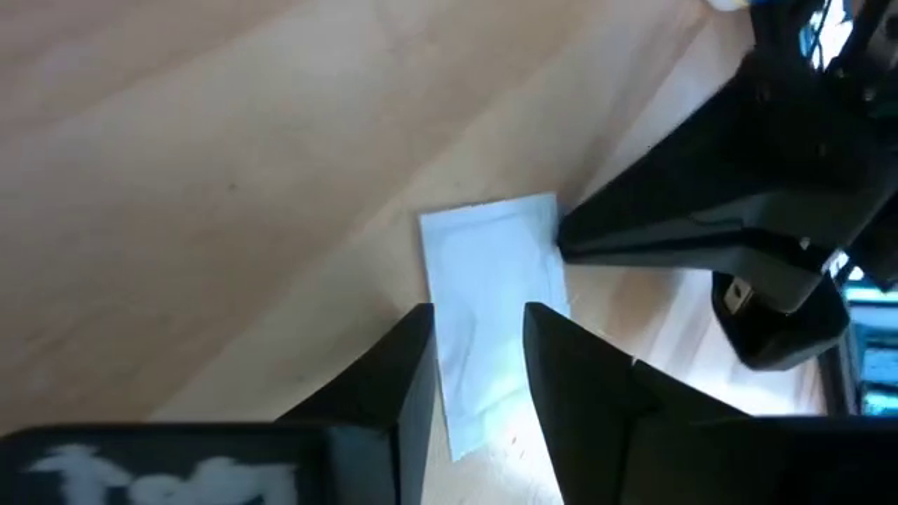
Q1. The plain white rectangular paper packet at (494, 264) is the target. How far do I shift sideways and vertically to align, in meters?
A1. right 0.002, up 0.011

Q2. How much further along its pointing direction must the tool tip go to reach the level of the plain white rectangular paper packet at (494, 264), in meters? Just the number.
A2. 0.014

